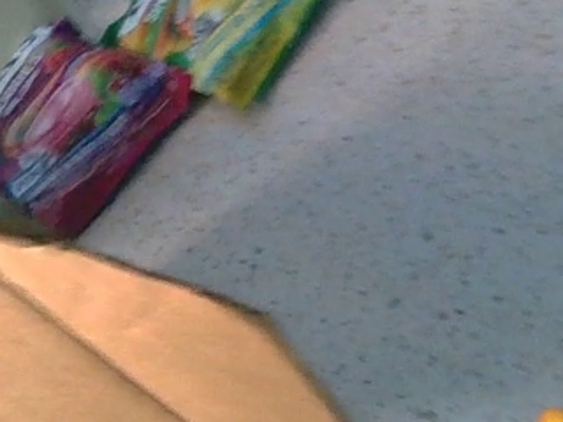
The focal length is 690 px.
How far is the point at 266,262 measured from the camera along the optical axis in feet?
1.046

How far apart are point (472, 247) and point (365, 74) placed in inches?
4.61

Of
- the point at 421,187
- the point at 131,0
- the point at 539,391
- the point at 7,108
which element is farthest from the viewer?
the point at 131,0

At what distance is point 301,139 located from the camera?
351mm

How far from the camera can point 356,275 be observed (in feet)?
0.974

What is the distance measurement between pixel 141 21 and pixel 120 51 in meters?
0.037

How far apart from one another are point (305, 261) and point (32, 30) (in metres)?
0.272

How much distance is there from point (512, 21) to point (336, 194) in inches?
4.70

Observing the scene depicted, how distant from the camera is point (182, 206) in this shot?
35.9 centimetres

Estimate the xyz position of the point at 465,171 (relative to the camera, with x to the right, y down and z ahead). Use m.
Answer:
(0.078, -0.017, 0.302)

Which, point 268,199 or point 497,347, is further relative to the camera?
point 268,199

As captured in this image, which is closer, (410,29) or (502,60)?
(502,60)

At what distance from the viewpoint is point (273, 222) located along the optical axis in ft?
1.079

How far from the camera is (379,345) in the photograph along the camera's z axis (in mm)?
276

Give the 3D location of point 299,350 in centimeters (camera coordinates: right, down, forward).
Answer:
(0.7, 5.8, 28.8)

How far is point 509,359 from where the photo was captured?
254mm

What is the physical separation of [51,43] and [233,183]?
0.166 m

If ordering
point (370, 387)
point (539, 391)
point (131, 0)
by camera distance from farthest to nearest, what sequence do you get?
1. point (131, 0)
2. point (370, 387)
3. point (539, 391)

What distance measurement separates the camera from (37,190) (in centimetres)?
37.0

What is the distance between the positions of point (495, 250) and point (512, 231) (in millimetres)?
10

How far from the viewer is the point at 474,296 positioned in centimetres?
27.2

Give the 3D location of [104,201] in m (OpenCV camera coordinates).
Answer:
(-0.098, -0.005, 0.377)

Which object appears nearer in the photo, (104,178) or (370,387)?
(370,387)
